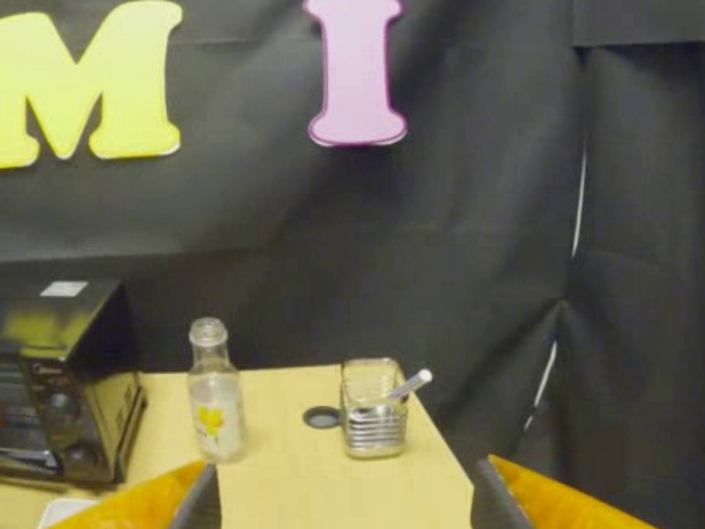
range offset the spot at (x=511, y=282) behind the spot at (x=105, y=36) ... 27.2 cm
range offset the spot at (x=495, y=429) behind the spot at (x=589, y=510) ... 98.2 cm
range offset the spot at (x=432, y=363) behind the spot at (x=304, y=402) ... 26.9 cm
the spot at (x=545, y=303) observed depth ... 100.7 cm
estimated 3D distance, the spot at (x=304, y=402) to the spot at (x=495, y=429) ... 57.4 cm
